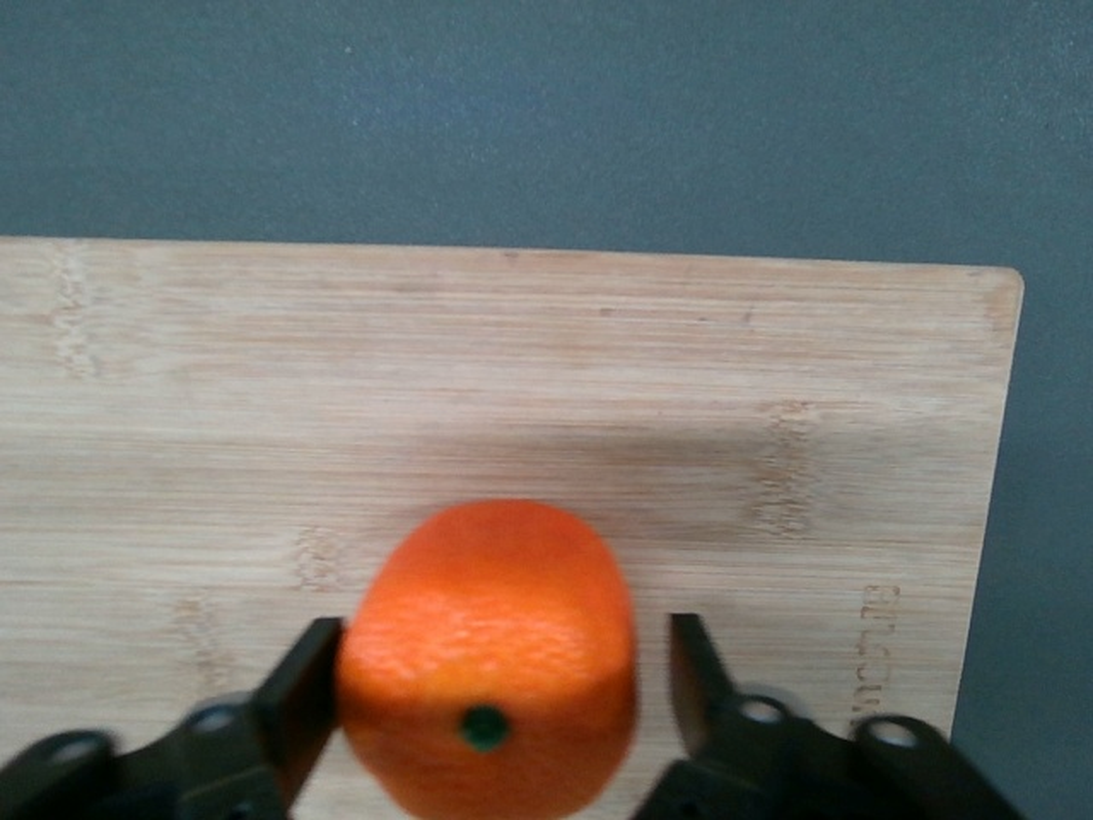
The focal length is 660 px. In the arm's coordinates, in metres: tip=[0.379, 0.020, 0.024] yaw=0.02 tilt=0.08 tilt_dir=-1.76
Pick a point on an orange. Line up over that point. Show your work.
Orange: pixel (487, 670)
Spot straight below the gripper: (510, 667)
Error right in the picture: about 0.000 m
Error up in the picture: about 0.024 m
Picture right, in the arm's axes = (cos(yaw), sin(yaw)) = (cos(0.02), sin(0.02)) = (1.000, 0.020)
Picture up, in the arm's axes = (-sin(yaw), cos(yaw)) = (-0.020, 1.000)
Move = error right * picture right + error up * picture up = 0.000 * (1.000, 0.020) + 0.024 * (-0.020, 1.000) = (0.000, 0.024) m
Target = tip + move = (0.379, 0.020) + (0.000, 0.024) = (0.379, 0.044) m
Distance to move = sqrt(0.000^2 + 0.024^2) = 0.024 m
Lined up to begin with (within 0.02 m)? 0.024 >= 0.02, so no
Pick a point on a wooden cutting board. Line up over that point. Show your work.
Wooden cutting board: pixel (233, 419)
Spot straight below the gripper: (510, 667)
Error right in the picture: about -0.071 m
Error up in the picture: about 0.061 m
Picture right, in the arm's axes = (cos(yaw), sin(yaw)) = (cos(0.02), sin(0.02)) = (1.000, 0.020)
Picture up, in the arm's axes = (-sin(yaw), cos(yaw)) = (-0.020, 1.000)
Move = error right * picture right + error up * picture up = -0.071 * (1.000, 0.020) + 0.061 * (-0.020, 1.000) = (-0.072, 0.060) m
Target = tip + move = (0.379, 0.020) + (-0.072, 0.060) = (0.307, 0.080) m
Distance to move = sqrt((-0.072)^2 + 0.060^2) = 0.094 m
Lined up to begin with (within 0.02 m)? 0.094 >= 0.02, so no
